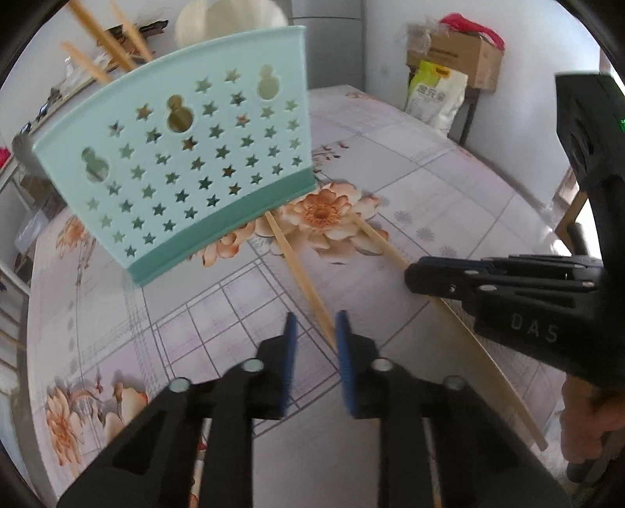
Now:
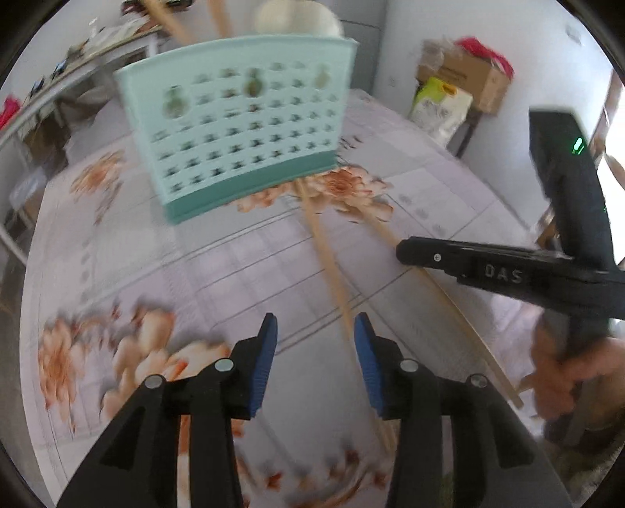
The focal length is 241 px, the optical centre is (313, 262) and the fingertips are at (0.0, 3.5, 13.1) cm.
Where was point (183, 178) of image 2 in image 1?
[131, 241]
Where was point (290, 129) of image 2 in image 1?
[244, 156]
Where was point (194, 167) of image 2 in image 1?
[141, 227]
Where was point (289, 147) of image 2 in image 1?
[249, 178]
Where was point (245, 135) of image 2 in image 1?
[188, 177]
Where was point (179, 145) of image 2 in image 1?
[117, 207]
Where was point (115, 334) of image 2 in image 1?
[101, 407]
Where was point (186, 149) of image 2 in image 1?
[124, 211]
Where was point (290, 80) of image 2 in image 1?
[226, 98]
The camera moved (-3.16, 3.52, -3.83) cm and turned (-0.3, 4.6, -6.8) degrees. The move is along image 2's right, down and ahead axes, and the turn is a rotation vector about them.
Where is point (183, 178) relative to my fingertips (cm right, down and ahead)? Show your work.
Match in image 1: (131, 241)
Lens distortion: too large to triangulate
Estimated depth ≈ 16.3 cm
Right of the camera ≈ -10.4 cm
Down from the camera ≈ -6.7 cm
From the fingertips = (right, down, depth) − fingertips = (-10.4, -6.7, 16.3) − (0.0, 3.5, 13.1) = (-10.4, -10.2, 3.2) cm
If I closed now, would that point be between the fingertips? no
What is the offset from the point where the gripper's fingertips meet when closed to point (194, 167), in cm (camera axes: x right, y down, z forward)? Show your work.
Match in image 1: (141, 227)
Lens distortion: too large to triangulate
Estimated depth ≈ 16.3 cm
Right of the camera ≈ -9.4 cm
Down from the camera ≈ -7.5 cm
From the fingertips = (right, down, depth) − fingertips = (-9.4, -7.5, 16.3) − (0.0, 3.5, 13.1) = (-9.4, -11.0, 3.2) cm
If I closed now, would that point be between the fingertips? no
